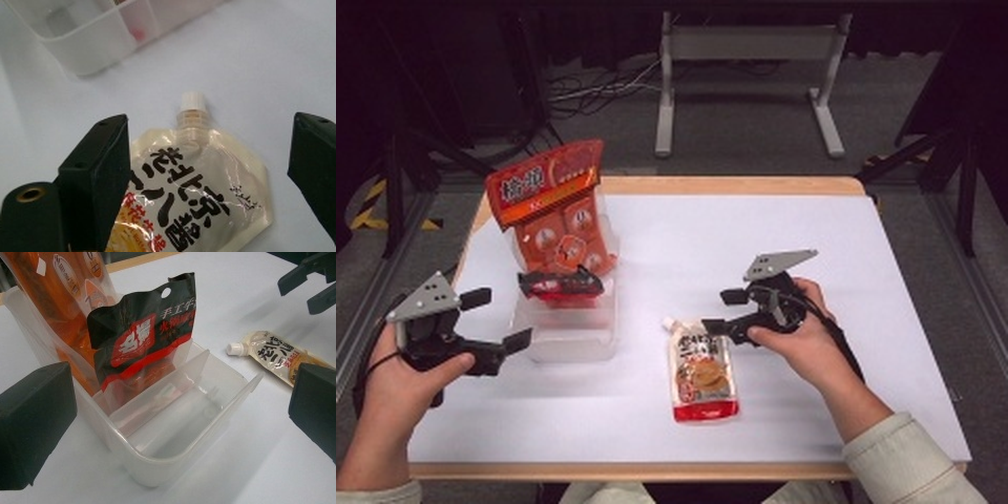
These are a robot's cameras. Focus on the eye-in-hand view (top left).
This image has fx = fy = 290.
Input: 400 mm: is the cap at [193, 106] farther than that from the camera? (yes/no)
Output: no
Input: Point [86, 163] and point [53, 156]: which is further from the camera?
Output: point [53, 156]
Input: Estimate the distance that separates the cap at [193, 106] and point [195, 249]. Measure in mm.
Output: approximately 85 mm
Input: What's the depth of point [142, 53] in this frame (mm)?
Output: approximately 250 mm
